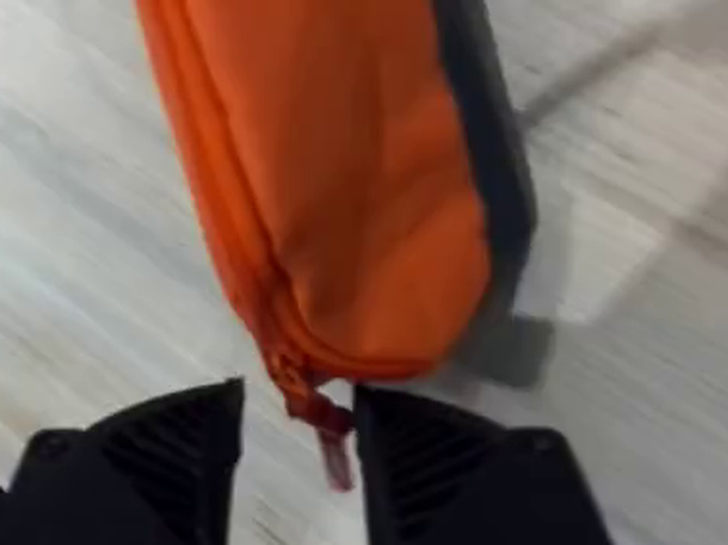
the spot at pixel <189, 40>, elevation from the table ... 0.094 m
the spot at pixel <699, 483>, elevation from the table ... 0.000 m
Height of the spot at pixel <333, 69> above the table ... 0.070 m
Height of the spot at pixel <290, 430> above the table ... 0.000 m
